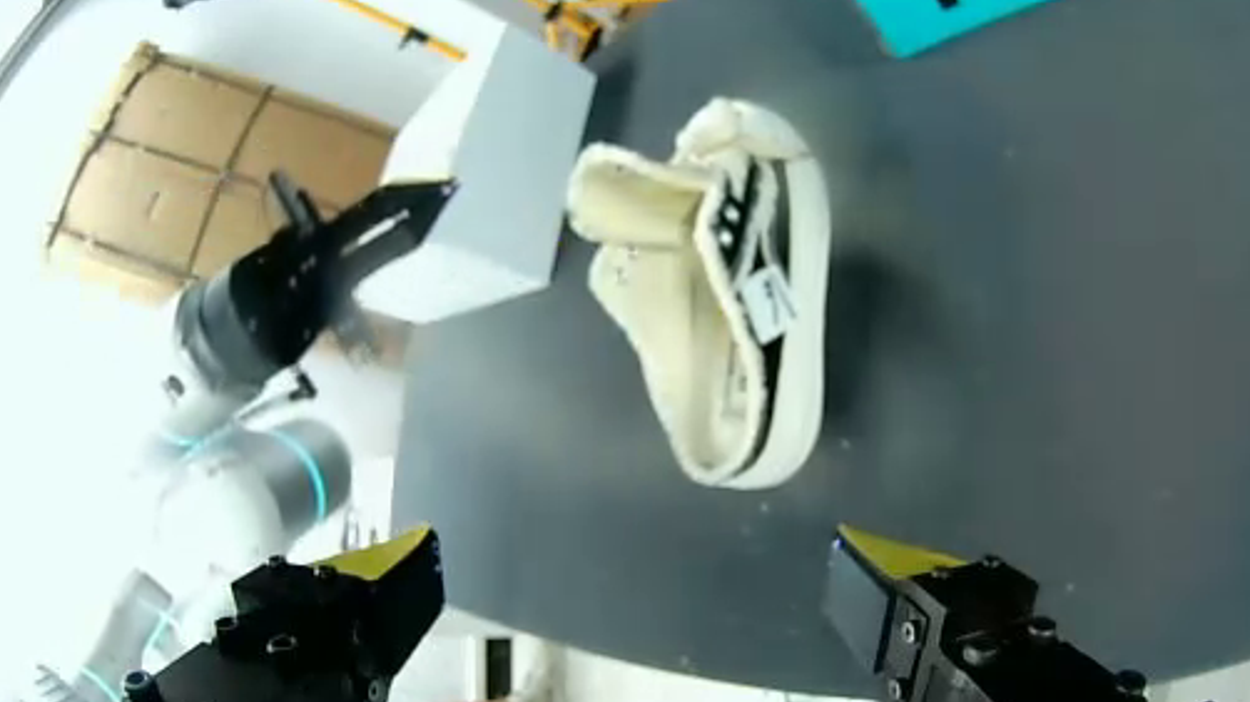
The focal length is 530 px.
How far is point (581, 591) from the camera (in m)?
0.39
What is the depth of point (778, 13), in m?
0.39
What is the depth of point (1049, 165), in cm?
20.6
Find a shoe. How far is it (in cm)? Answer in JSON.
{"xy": [713, 237], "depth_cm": 24.2}
